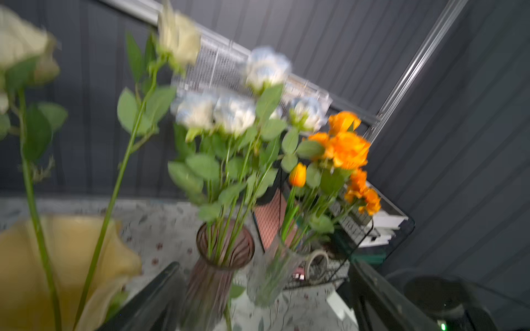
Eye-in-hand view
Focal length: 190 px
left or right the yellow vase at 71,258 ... left
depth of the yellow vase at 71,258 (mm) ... 236
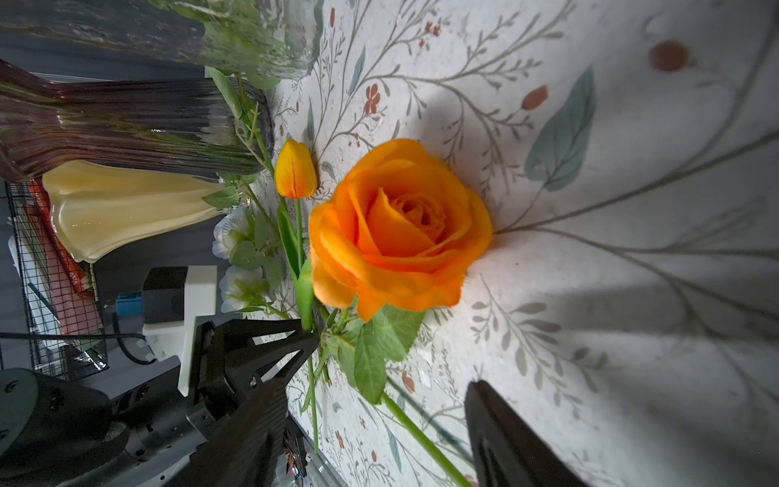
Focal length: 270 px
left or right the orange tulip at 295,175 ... left
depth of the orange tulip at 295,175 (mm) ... 222
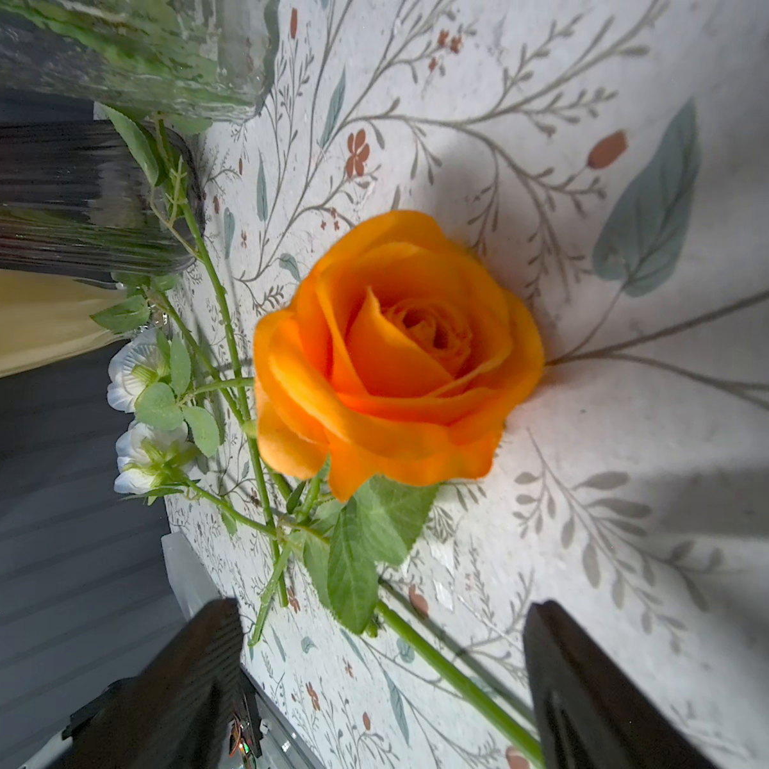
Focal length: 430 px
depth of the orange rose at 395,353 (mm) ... 96
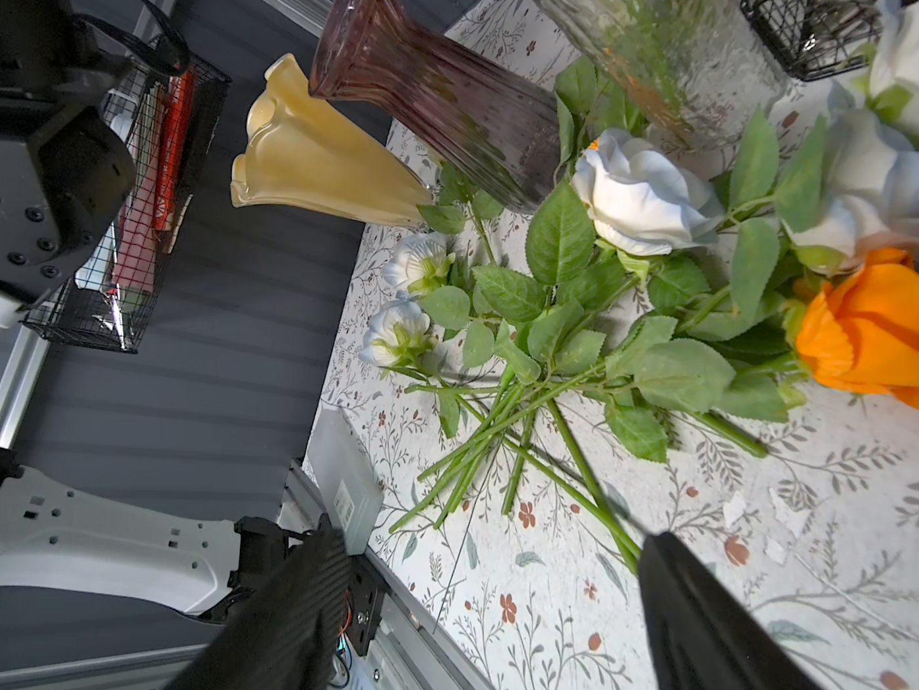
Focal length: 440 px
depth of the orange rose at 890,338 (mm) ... 162
